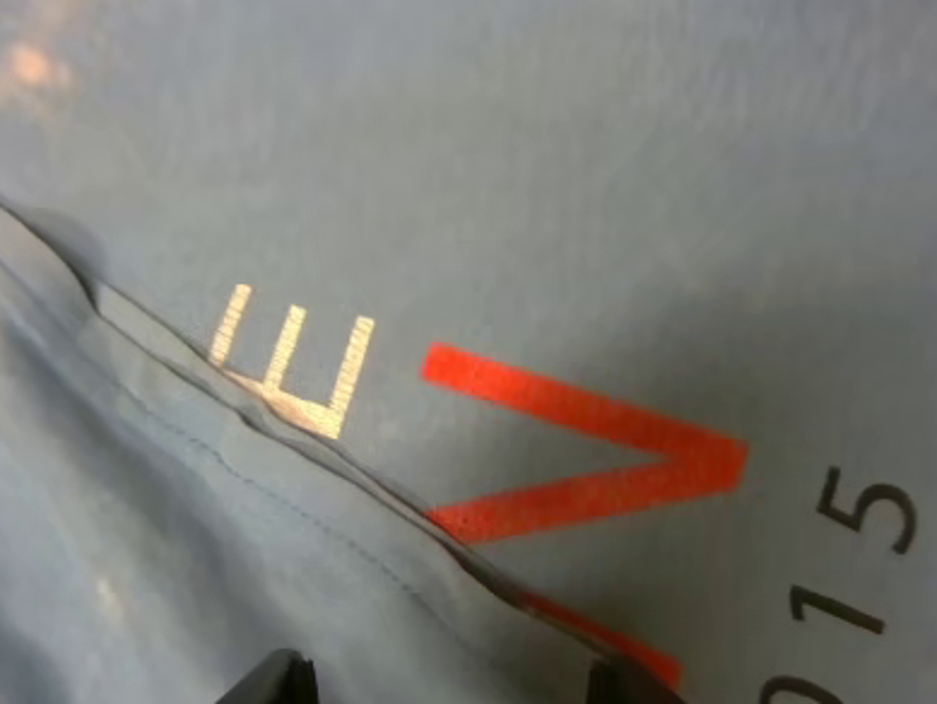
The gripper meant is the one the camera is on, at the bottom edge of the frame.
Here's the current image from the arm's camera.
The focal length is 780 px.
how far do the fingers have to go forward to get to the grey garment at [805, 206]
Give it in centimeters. 5.6 cm
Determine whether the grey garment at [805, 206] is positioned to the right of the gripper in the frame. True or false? true
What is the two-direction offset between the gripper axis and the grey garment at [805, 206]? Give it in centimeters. 5.7 cm right, 4.8 cm up
